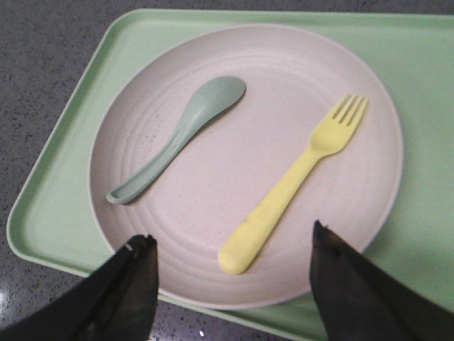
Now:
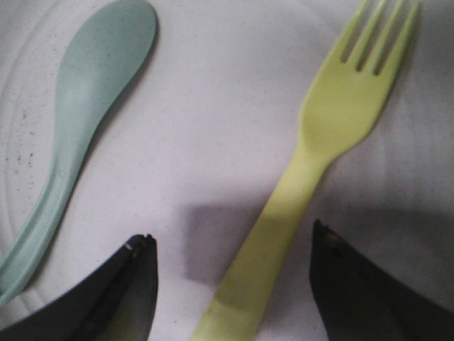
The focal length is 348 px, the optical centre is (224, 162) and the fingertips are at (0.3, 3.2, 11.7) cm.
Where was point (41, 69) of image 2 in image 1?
[174, 97]
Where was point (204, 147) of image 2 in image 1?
[257, 145]
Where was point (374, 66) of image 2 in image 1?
[347, 122]
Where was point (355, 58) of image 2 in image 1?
[338, 118]
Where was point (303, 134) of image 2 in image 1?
[310, 144]
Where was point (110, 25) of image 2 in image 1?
[223, 84]
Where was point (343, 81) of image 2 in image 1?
[332, 126]
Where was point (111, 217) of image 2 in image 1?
[194, 172]
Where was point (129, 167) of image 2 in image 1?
[212, 149]
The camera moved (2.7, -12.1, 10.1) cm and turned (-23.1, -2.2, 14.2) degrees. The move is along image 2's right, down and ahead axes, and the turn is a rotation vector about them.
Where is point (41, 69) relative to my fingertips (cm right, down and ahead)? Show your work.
Same point in image 1: (174, 97)
Lens distortion: small
Corrected for the turn = (174, 97) rotated by (23.1, 2.2, -14.2) degrees = (144, -51)
Shift in y = -51 - 69 = -120 px
Pixels from centre = -51 - 162 = -213 px
Depth = (focal length * move down - pixels from centre * move ahead) / shift = (348 * (-12.1) - (-213) * 10.1) / (-120) = (-4210.8 - (-2151.3)) / (-120) = -2059.5 / (-120) = 17.2 cm
Right of the camera ≈ -8.9 cm
Down from the camera ≈ -4.5 cm
From the fingertips = (right, down, depth) - fingertips = (-8.9, -4.5, 17.2) - (0.3, 3.2, 11.7) = (-9.2, -7.7, 5.5) cm
Between the fingers? no
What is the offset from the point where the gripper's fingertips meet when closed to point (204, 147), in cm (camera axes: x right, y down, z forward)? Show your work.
Same point in image 1: (257, 145)
Lens distortion: small
Corrected for the turn = (257, 145) rotated by (23.1, 2.2, -14.2) degrees = (250, -17)
Shift in y = -17 - 147 = -164 px
Pixels from centre = -17 - 162 = -179 px
Depth = (focal length * move down - pixels from centre * move ahead) / shift = (348 * (-12.1) - (-179) * 10.1) / (-164) = (-4210.8 - (-1807.9)) / (-164) = -2402.9 / (-164) = 14.7 cm
Right of the camera = (x - centre x) * depth / focal length = (204 - 224) * 14.7 / 348 = -0.8 cm
Down from the camera = (y - centre y) * depth / focal length = (147 - 162) * 14.7 / 348 = -0.6 cm
From the fingertips = (right, down, depth) - fingertips = (-0.8, -0.6, 14.7) - (0.3, 3.2, 11.7) = (-1.1, -3.8, 3.0) cm
Between the fingers? no
